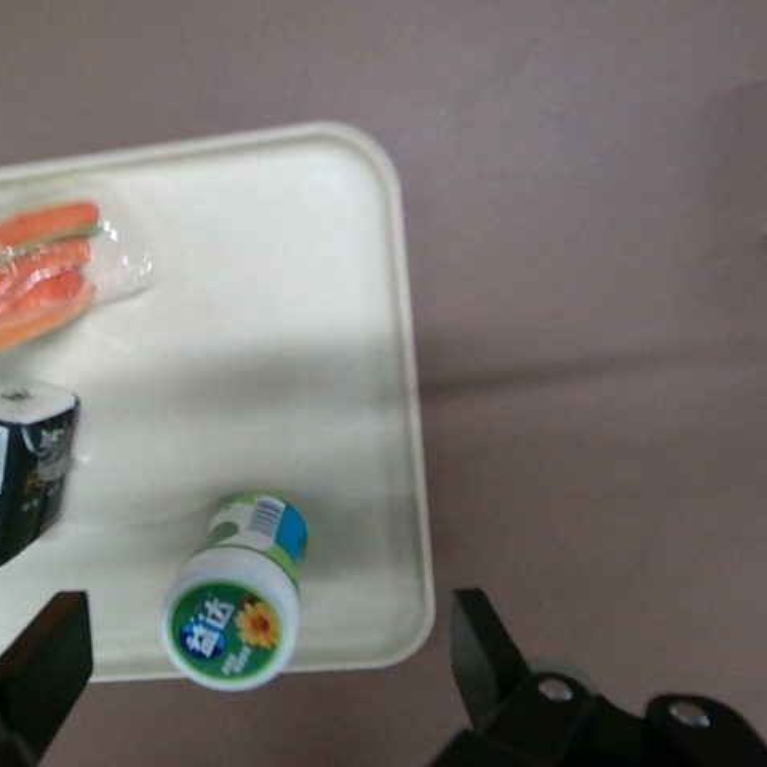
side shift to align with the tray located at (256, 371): 0.020 m to the left
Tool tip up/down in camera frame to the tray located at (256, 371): up
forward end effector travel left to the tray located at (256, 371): 0.153 m
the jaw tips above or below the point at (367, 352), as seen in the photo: below
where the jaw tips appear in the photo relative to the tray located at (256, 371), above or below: below
